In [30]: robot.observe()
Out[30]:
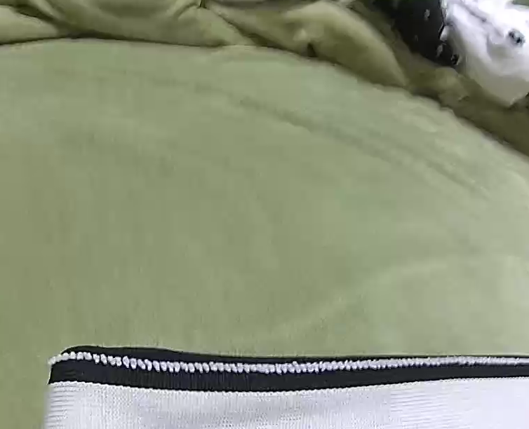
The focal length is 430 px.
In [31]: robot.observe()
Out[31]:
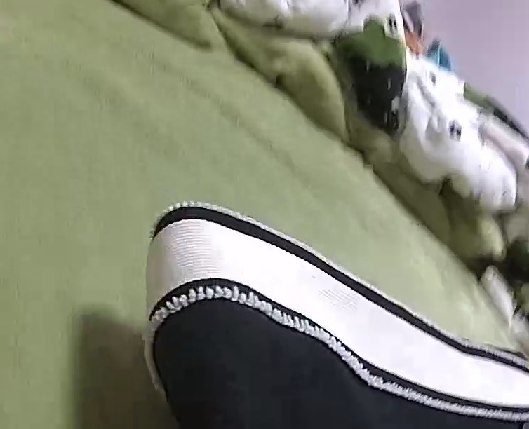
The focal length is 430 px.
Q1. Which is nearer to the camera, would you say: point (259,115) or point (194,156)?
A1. point (194,156)

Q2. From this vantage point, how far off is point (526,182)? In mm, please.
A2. 735 millimetres

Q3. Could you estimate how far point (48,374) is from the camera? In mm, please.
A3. 131 millimetres

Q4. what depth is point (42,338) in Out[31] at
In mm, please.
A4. 140 millimetres

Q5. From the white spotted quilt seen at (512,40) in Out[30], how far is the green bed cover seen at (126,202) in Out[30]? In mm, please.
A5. 571 millimetres

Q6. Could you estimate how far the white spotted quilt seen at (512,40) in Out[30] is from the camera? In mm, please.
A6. 517 millimetres

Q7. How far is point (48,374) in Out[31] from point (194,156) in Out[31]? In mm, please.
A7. 223 millimetres

